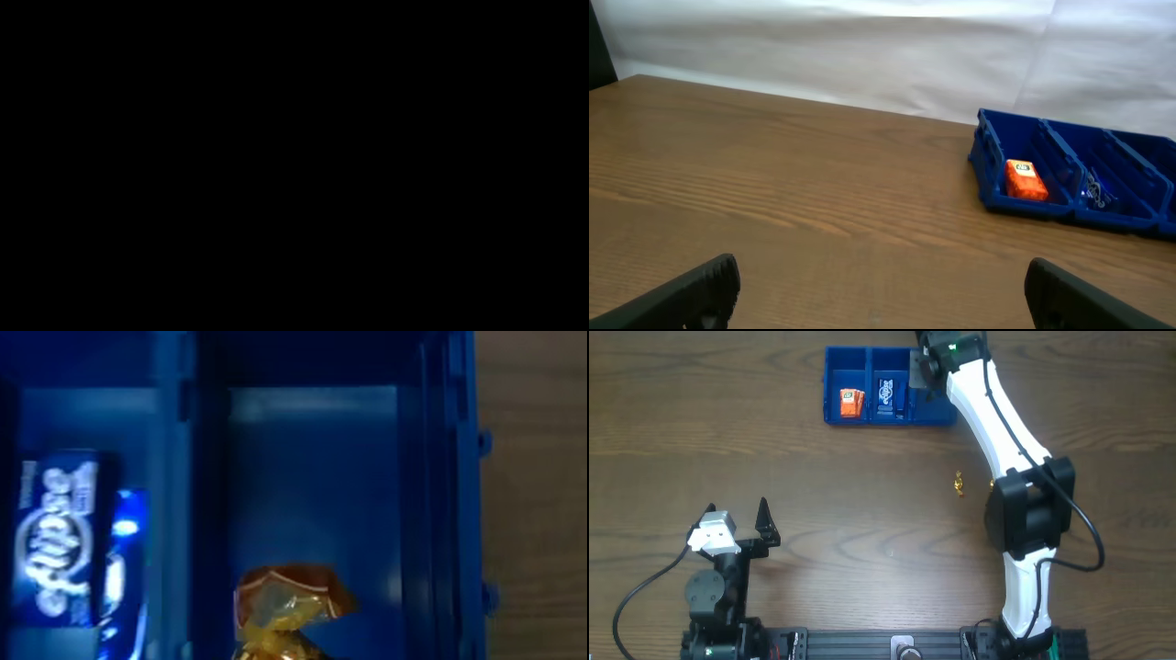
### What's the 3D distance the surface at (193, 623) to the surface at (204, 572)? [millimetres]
24 mm

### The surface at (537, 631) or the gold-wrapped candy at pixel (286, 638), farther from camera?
The surface at (537, 631)

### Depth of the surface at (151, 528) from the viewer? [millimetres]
157 mm

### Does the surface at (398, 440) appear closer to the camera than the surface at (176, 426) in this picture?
No

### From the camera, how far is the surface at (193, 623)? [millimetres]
159 mm

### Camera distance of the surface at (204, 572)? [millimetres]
180 mm

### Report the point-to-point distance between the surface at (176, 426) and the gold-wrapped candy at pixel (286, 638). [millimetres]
96 mm

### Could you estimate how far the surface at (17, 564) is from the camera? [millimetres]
213 mm

